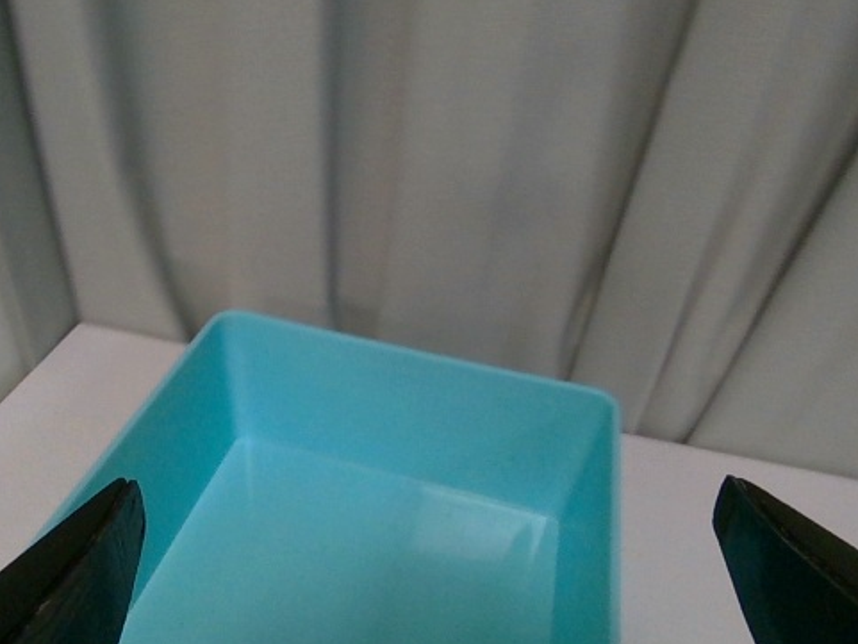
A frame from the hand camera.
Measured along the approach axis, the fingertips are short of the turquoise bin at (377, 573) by 21 cm.
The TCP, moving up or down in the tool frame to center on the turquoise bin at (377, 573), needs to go 25 cm down.
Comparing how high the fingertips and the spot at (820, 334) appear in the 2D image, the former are lower.
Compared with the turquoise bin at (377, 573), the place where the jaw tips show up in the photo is higher.
